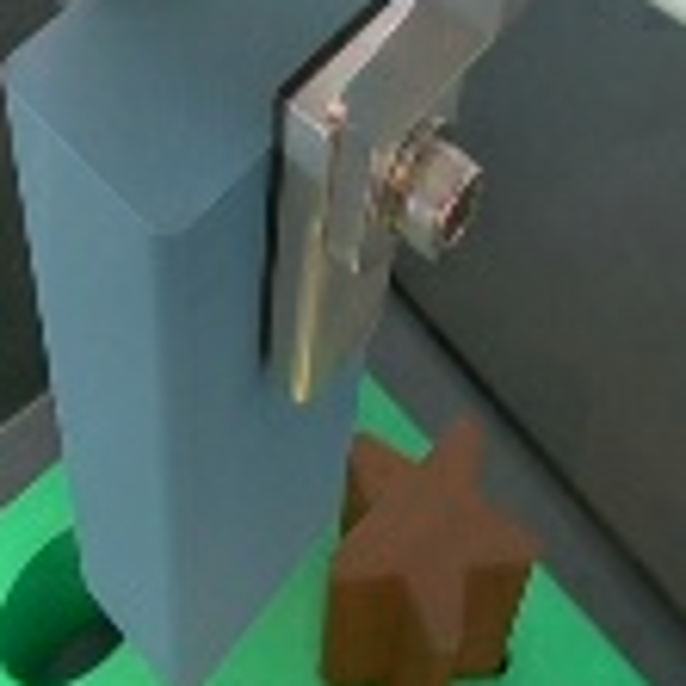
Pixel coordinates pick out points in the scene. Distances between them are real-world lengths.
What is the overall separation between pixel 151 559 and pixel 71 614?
0.194 metres

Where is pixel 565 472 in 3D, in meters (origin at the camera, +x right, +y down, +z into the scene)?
(0.082, 0.037, 0.381)

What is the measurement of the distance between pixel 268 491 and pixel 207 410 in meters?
0.035

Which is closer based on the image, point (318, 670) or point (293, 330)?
point (293, 330)

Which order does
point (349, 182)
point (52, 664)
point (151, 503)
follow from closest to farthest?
point (349, 182) < point (151, 503) < point (52, 664)

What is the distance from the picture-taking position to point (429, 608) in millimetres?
245

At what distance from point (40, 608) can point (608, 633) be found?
0.658 feet

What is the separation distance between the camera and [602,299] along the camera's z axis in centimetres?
37.6

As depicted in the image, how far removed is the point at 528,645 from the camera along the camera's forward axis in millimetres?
298

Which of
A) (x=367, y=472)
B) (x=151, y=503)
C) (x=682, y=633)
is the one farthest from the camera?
(x=682, y=633)

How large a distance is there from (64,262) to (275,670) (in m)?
0.184

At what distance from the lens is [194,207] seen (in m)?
0.107

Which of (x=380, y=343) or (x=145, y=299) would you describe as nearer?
(x=145, y=299)

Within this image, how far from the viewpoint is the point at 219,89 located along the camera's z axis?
11.5 cm

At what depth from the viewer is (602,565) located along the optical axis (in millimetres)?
370

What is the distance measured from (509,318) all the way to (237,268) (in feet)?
0.948

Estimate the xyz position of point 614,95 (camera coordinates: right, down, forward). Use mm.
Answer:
(97, -67, 378)

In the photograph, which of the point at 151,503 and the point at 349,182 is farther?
the point at 151,503

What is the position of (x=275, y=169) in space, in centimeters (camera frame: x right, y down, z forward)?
(-0.8, -1.5, 11.5)

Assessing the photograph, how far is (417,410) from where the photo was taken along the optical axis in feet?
1.306

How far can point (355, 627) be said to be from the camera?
0.262 m

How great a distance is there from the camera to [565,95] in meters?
0.388

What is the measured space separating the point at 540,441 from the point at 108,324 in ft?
0.940
